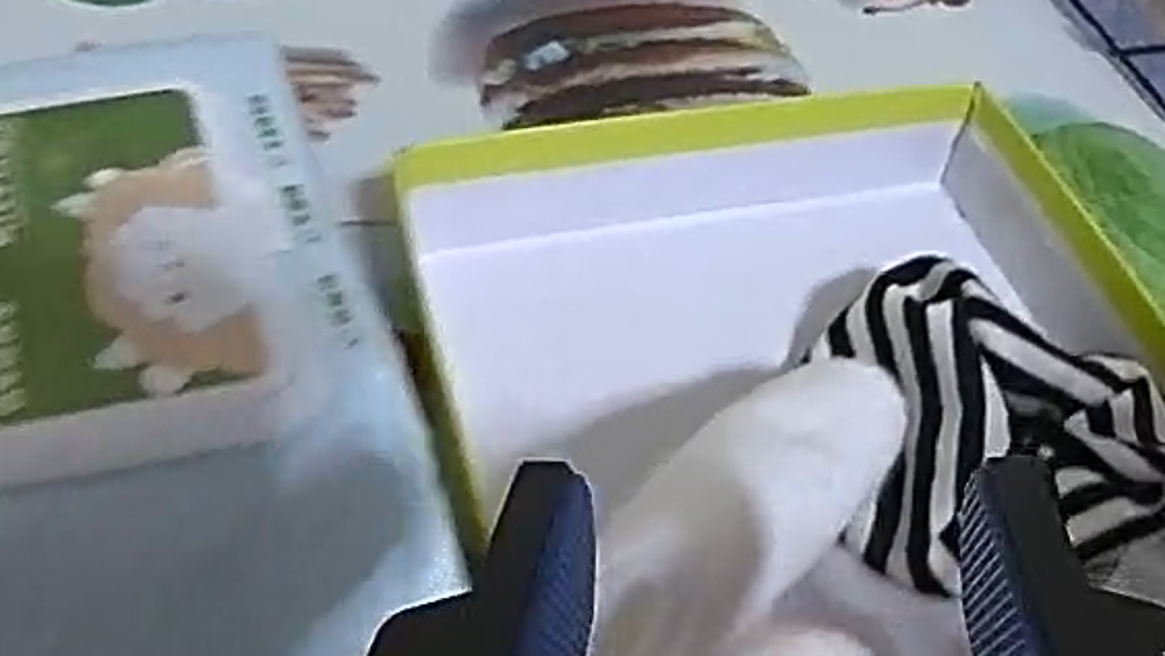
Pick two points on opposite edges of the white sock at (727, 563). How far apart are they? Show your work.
True size ≈ 2.8 cm
Edges: (641, 483), (774, 607)
Apparent size = √((774 − 641)² + (607 − 483)²) = 182 px
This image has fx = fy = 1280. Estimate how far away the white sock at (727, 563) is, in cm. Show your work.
Depth = focal length × true size / apparent size = 1280 × 2.8 / 182 = 19.7 cm
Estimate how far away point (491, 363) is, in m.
0.268
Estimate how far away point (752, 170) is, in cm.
31.2
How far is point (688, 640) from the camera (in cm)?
17.6
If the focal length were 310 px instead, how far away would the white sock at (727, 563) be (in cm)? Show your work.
Depth = focal length × true size / apparent size = 310 × 2.8 / 182 = 4.8 cm
